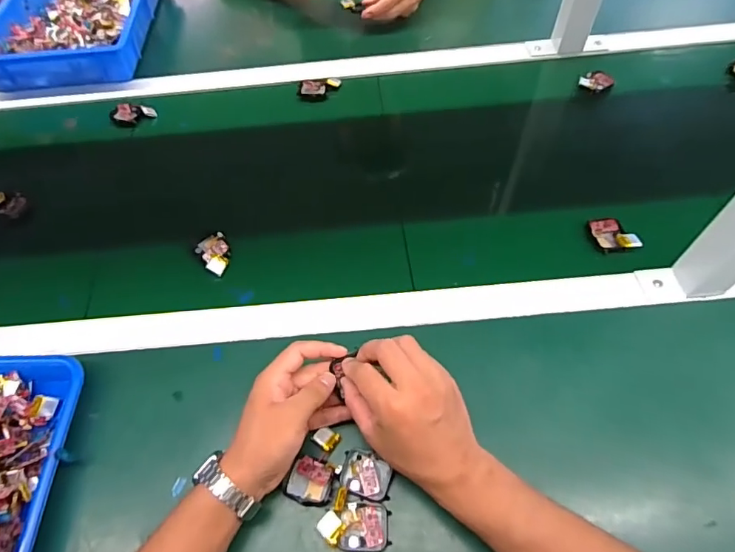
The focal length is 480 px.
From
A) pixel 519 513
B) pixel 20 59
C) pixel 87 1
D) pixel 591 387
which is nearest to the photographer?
pixel 519 513

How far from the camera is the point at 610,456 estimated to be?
1.446ft

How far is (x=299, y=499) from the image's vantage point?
41.6cm

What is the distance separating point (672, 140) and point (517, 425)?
52.2 centimetres

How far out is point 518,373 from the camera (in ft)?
1.573

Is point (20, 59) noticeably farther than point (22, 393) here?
Yes

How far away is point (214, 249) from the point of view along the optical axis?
55.5cm

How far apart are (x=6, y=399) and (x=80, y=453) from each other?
0.092 m

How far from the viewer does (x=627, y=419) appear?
0.457 meters

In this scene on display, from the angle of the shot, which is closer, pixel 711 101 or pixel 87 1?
pixel 711 101

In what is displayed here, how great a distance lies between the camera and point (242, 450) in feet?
1.246

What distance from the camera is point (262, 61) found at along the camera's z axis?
33.75 inches

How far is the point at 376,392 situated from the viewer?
0.369 meters

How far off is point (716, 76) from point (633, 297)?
1.377ft

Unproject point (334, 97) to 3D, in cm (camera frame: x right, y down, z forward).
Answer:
(-5.0, -26.5, 72.1)

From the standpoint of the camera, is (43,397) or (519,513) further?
(43,397)

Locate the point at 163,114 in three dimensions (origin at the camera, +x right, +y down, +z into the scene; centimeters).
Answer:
(-30.7, -24.1, 71.4)

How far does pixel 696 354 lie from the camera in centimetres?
47.9

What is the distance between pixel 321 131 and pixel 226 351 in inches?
29.05

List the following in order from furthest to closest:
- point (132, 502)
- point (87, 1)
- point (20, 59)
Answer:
point (87, 1) → point (20, 59) → point (132, 502)

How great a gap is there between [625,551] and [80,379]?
479 mm

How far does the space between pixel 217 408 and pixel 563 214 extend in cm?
44.1

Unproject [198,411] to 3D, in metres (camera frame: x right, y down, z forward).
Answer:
(-0.169, 0.135, 0.473)
